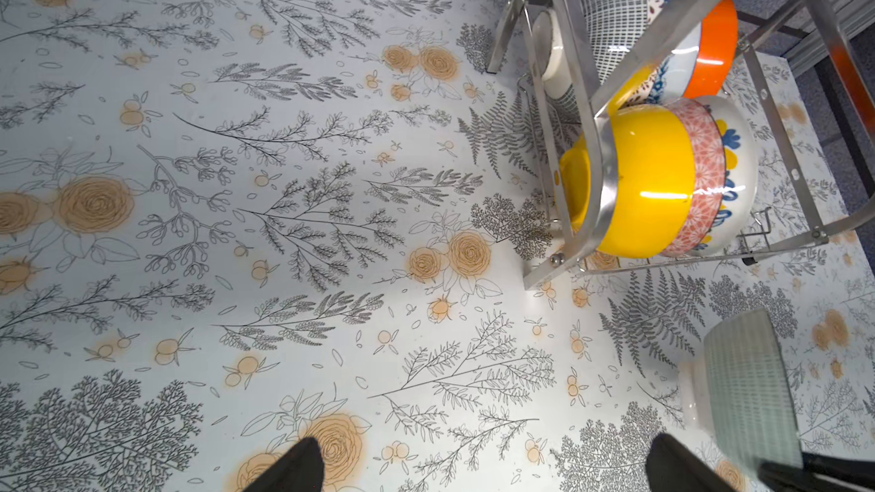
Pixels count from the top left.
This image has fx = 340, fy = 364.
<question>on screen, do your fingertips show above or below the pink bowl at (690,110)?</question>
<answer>Below</answer>
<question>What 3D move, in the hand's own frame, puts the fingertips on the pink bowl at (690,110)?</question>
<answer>5.7 inches to the right, 2.8 inches up, 7.4 inches forward</answer>
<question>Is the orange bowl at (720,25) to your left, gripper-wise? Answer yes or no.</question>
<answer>No</answer>
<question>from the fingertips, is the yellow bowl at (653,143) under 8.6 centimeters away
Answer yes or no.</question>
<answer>No</answer>
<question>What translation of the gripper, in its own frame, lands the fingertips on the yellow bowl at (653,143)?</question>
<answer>4.4 inches to the right, 2.1 inches up, 6.5 inches forward</answer>
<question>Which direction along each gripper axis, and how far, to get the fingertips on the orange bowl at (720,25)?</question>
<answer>7.6 inches to the right, 4.9 inches up, 10.2 inches forward</answer>
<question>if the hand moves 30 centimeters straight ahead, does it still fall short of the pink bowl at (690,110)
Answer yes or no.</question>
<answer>No</answer>
